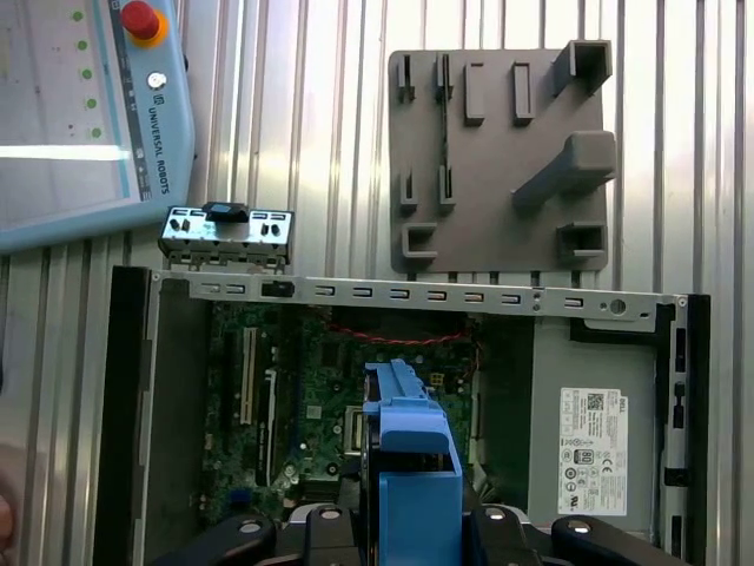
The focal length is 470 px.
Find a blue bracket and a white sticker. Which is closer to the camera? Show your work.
Blue bracket: pixel (420, 501), depth ≈ 11.1 cm
White sticker: pixel (593, 480), depth ≈ 28.4 cm
Depths: 11.1 < 28.4
Closer to the camera: blue bracket
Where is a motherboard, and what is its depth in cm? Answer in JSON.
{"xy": [286, 362], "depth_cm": 37.5}
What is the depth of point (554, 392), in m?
0.288
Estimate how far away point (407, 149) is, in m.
0.447
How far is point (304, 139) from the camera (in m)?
0.454
